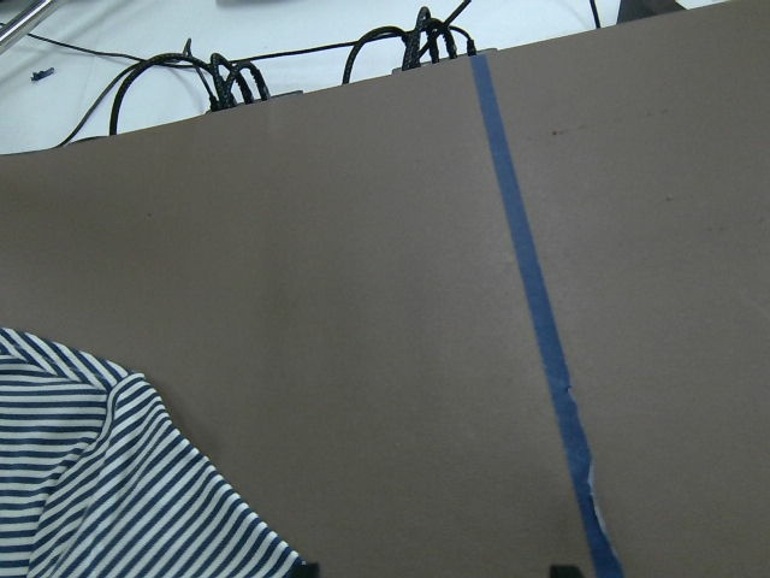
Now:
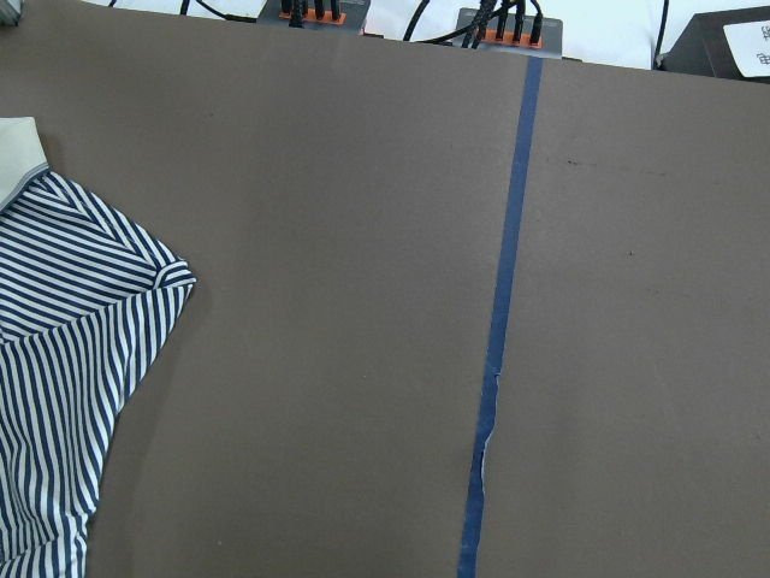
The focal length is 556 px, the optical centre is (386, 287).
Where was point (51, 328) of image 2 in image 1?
out of view
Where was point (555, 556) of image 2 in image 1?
out of view
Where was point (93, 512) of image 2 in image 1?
out of view
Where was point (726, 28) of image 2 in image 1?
out of view
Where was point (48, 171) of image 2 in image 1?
out of view
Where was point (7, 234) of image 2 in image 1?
out of view
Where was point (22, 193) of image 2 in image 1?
out of view
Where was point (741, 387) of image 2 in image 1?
out of view
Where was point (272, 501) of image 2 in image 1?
out of view
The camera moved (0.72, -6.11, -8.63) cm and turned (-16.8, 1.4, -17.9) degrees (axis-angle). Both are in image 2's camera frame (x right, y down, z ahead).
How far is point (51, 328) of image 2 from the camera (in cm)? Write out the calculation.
Match in image 1: out of view, so can't triangulate
Estimated depth ≈ 35.1 cm
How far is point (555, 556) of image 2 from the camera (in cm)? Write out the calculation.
Match in image 1: out of view, so can't triangulate
Estimated depth ≈ 30.5 cm
